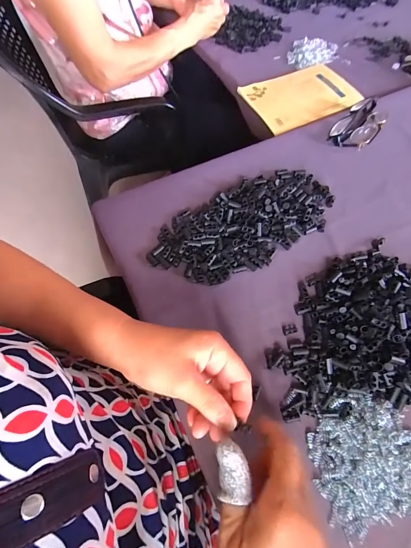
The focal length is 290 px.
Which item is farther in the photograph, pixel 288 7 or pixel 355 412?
pixel 288 7

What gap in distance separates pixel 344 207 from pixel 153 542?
452 millimetres

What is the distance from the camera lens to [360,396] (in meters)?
0.31

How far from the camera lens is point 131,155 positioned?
0.76m

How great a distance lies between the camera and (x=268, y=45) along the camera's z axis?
669 mm

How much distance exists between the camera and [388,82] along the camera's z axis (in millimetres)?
639

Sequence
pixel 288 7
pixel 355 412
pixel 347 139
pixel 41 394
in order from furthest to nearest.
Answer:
pixel 288 7
pixel 347 139
pixel 355 412
pixel 41 394

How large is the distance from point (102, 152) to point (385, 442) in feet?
2.66

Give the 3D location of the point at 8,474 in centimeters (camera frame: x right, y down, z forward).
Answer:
(-10.3, 10.5, 15.0)

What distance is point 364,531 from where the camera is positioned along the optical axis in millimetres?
261

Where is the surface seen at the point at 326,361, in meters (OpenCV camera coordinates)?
(0.134, 0.097, 0.318)

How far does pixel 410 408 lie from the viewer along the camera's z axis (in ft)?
1.01

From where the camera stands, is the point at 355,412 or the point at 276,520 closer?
the point at 276,520

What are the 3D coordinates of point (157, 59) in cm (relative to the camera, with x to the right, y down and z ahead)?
(-9.3, -41.6, 55.6)

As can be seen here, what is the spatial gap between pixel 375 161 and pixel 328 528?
50.1cm

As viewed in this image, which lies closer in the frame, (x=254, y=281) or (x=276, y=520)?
(x=276, y=520)

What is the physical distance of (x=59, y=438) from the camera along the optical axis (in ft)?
0.57

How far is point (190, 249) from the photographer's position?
376mm

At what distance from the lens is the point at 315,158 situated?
1.573 ft

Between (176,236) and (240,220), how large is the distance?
0.09 meters

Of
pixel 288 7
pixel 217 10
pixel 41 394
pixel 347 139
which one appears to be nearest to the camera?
pixel 41 394

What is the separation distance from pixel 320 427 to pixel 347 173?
1.252ft

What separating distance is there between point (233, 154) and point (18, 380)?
1.394ft
